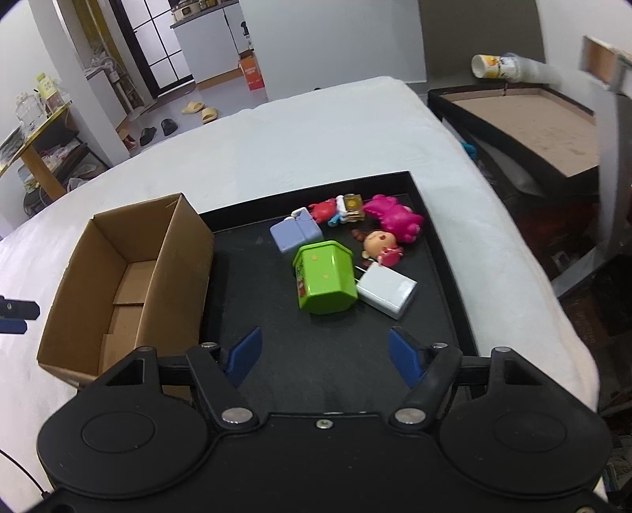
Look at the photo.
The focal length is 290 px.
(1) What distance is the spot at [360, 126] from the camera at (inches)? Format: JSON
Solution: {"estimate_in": 18.5}
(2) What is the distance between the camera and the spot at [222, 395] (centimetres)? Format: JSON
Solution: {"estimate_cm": 6.3}
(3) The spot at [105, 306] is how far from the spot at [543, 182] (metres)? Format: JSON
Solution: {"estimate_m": 0.625}
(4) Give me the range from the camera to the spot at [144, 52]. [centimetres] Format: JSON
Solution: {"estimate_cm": 220.8}
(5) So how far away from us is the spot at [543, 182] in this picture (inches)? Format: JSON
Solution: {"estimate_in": 13.1}
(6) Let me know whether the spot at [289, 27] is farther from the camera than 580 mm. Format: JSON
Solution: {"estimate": true}
